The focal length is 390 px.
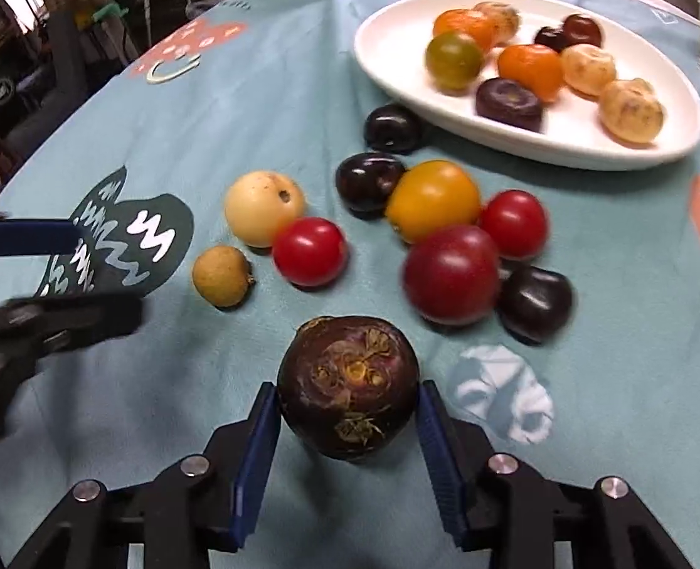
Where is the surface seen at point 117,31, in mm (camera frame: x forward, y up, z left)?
(1514, 1427, 1295)

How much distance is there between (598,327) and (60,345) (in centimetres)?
19.8

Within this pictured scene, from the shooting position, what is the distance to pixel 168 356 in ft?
0.537

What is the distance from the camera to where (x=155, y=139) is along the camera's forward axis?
10.27 inches

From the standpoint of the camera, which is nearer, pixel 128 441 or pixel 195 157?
pixel 128 441

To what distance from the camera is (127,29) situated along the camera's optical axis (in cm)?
130.8

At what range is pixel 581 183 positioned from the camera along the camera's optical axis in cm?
17.4

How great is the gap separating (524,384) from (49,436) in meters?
0.233

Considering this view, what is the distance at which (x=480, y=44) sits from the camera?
21.6cm

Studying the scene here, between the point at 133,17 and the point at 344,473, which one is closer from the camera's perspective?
the point at 344,473

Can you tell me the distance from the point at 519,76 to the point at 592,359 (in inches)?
6.54

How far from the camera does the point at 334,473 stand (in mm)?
129

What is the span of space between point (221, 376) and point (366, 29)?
0.249 m

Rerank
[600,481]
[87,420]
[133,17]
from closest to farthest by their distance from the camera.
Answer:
[600,481]
[87,420]
[133,17]

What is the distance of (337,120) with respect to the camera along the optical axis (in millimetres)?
227

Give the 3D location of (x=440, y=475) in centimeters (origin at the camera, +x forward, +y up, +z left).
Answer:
(8.4, -4.6, -2.2)

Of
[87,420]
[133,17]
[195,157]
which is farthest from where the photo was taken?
[133,17]

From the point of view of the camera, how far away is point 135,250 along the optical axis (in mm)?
199

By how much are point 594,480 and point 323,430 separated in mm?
105

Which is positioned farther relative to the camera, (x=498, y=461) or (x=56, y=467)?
(x=56, y=467)

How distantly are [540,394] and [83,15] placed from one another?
266.7 cm

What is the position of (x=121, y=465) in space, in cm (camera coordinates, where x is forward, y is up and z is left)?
(13.8, -8.1, 10.3)

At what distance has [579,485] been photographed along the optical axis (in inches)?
4.37
